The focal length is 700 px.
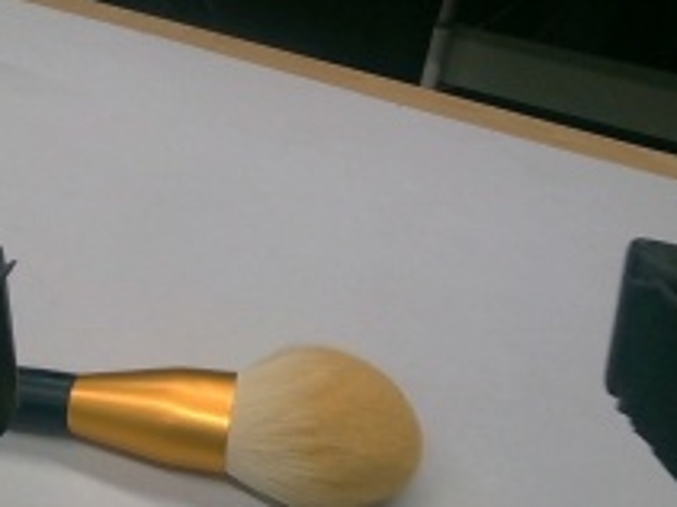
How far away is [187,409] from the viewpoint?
189 millimetres

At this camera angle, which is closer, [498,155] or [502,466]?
[502,466]

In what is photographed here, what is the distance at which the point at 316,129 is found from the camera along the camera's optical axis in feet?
1.330

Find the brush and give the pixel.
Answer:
[245,421]

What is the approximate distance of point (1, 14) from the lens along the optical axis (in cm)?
49.1

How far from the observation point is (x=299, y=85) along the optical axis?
0.463 meters

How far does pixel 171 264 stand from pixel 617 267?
0.658 ft

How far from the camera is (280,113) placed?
0.418 metres

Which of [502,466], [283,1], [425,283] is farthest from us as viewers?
[283,1]

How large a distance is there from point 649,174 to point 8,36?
0.422 metres

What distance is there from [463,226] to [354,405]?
174mm

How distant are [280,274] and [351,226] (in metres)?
0.054

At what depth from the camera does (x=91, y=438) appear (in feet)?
0.632

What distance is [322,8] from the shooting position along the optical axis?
1735 mm

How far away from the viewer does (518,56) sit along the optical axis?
67.75 inches

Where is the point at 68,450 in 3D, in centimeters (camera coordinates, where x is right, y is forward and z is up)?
(-7.8, 19.5, -5.7)

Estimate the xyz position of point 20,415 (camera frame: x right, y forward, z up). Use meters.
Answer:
(-0.091, 0.191, -0.046)

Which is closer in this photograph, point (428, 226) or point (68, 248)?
point (68, 248)
